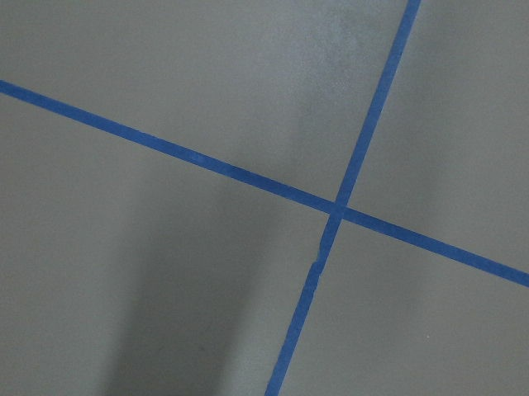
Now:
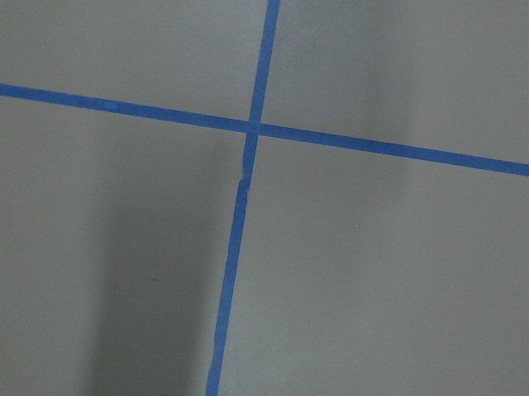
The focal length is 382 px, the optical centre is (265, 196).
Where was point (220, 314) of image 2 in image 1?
out of view
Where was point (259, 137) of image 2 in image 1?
[343, 221]
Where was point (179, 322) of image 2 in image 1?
out of view
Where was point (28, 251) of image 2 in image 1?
[78, 291]
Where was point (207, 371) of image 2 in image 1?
out of view
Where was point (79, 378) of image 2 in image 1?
out of view
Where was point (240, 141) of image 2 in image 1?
[322, 221]
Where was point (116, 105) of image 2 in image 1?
[203, 159]
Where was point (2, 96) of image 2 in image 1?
[89, 125]
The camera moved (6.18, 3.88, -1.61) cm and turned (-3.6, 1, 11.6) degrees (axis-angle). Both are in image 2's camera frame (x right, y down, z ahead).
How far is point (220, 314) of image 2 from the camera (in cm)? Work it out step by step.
Same point in image 1: out of view, so can't triangulate
Estimated depth ≈ 32.2 cm
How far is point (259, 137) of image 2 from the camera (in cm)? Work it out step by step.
Same point in image 1: (343, 221)
Lens distortion: small
Without the rotation = (343, 221) rotated by (3.6, -1, -11.6) degrees = (337, 182)
Disparity in x = 337 - 259 = 78 px
Pixels from centre = 337 - 265 = 72 px
Depth = (focal length * move right - pixels from centre * move ahead) / disparity = (382 * 6.18 - 72 * (-1.61)) / 78 = (2360.76 - (-115.92)) / 78 = 2476.68 / 78 = 31.8 cm
